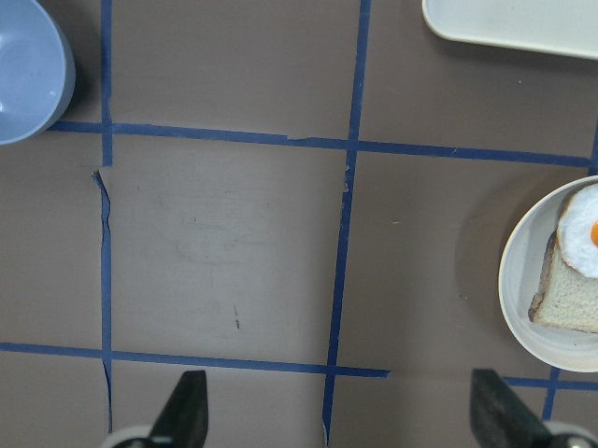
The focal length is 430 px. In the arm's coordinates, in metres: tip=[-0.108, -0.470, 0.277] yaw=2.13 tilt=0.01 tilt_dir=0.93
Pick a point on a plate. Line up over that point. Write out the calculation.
Plate: pixel (567, 349)
Spot straight below the gripper: (314, 247)
Error right in the picture ~ 0.260 m
Error up in the picture ~ -0.113 m
Picture right, in the arm's axes = (cos(yaw), sin(yaw)) = (cos(2.13), sin(2.13)) = (-0.531, 0.848)
Picture up, in the arm's axes = (-sin(yaw), cos(yaw)) = (-0.848, -0.531)
Move = error right * picture right + error up * picture up = 0.260 * (-0.531, 0.848) + (-0.113) * (-0.848, -0.531) = (-0.042, 0.280) m
Target = tip + move = (-0.108, -0.470) + (-0.042, 0.280) = (-0.150, -0.190) m
Distance to move = sqrt((-0.042)**2 + 0.280**2) = 0.283 m
Lined up already (within 0.02 m)? 0.283 >= 0.02, so no
